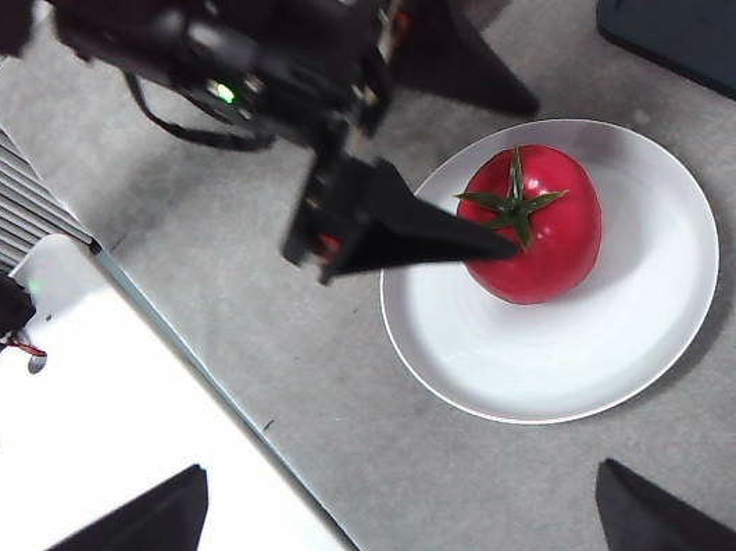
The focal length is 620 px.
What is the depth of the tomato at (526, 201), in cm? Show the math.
True span: about 7.9 cm
Edge pixels: (517, 147), (544, 300)
Apparent span = sqrt((544 - 517)^2 + (300 - 147)^2) = 155 px
Distance from the camera = focal length * true span / apparent span = 620 * 7.9 / 155 = 31.6 cm
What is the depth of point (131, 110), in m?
0.566
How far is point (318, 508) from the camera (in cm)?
37.7
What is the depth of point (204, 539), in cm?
38.9
